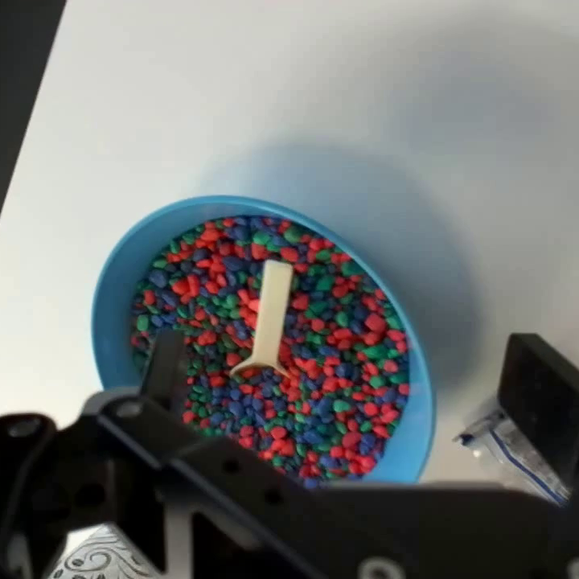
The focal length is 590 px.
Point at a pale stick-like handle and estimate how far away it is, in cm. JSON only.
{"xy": [277, 272], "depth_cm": 27.8}
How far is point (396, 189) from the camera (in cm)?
27.6
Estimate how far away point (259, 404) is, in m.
0.308
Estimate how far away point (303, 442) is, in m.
0.300
